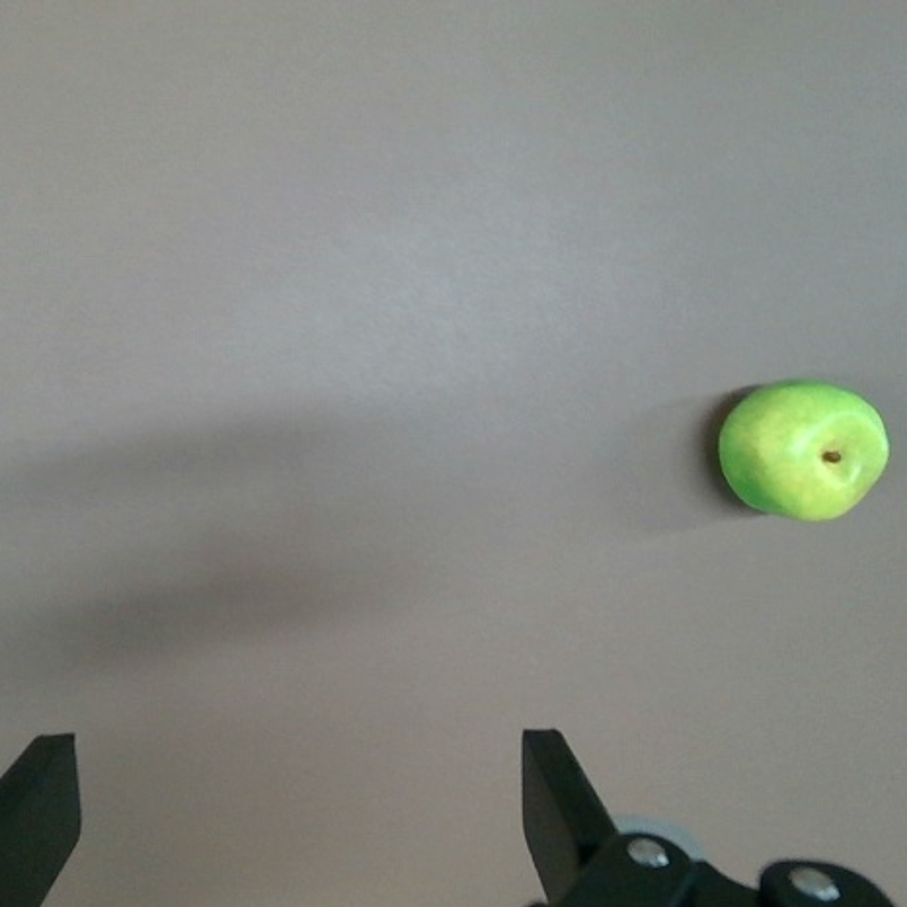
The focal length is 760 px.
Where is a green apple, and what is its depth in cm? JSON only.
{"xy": [802, 443], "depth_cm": 40.7}
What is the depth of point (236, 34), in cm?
42.9
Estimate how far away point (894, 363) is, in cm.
47.0
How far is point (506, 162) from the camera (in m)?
0.45
